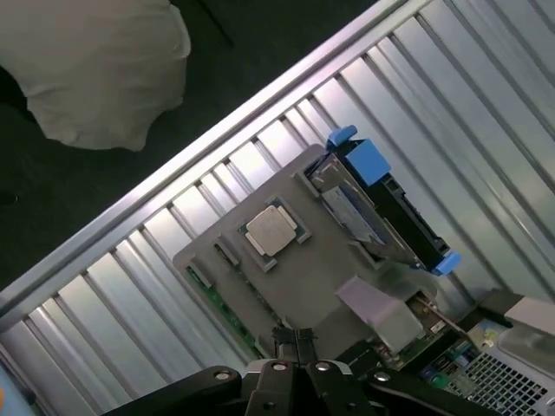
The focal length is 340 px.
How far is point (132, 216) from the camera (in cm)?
37.8
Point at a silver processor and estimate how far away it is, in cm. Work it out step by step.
Location: (276, 230)
Endpoints: (253, 245), (290, 215)
Apparent size = √((290 - 253)² + (245 - 215)²) = 48 px
Physical size ≈ 4.9 cm
Depth = focal length × physical size / apparent size = 340 × 4.9 / 48 = 34.7 cm
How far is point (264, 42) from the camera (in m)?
1.264
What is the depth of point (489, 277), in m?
0.387
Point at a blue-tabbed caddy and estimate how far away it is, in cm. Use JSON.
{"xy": [381, 194], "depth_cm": 22.9}
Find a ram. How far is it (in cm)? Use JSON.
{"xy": [226, 314], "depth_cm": 34.8}
